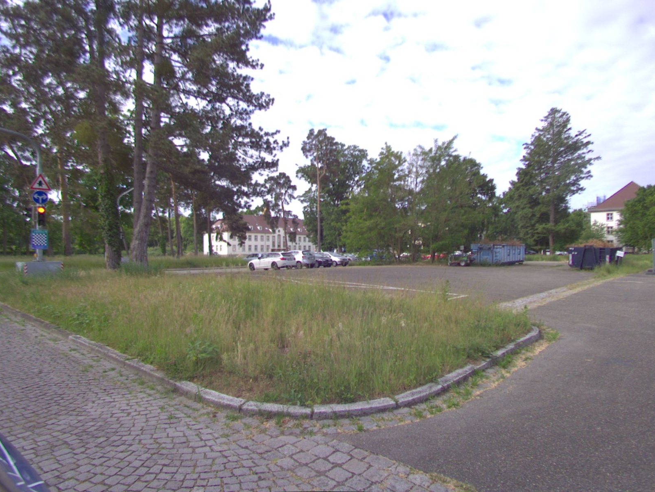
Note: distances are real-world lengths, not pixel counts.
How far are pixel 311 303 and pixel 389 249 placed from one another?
30268 millimetres

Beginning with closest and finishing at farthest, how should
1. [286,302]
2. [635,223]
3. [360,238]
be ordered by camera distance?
[286,302] < [360,238] < [635,223]

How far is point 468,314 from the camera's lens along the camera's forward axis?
7736 mm

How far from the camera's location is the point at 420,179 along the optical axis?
36169 mm

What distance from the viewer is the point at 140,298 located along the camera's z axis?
7576mm

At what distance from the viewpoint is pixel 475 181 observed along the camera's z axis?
1192 inches

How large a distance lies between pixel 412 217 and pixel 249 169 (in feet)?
42.9

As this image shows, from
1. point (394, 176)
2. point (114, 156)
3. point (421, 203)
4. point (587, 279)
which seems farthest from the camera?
point (394, 176)

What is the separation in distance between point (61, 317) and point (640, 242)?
265 feet

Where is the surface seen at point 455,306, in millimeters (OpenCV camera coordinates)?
(2491, 1149, 7945)

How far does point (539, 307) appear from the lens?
11060mm

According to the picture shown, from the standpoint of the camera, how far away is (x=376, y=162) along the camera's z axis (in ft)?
118

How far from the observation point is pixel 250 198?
25.2 m

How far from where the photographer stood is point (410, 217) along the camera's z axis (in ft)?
101

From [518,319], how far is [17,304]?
12.8 m

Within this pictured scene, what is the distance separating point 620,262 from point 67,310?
32.9m

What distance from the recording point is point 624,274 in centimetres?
2384

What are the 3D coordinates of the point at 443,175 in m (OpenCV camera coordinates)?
(9.46, -5.61, 33.35)

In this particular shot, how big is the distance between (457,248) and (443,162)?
22.9 feet

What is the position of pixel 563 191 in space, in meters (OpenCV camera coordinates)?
(44.58, -10.08, 77.36)

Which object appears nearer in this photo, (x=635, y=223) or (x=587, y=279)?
(x=587, y=279)

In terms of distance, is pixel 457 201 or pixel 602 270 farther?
pixel 457 201

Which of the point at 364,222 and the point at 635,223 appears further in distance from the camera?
the point at 635,223
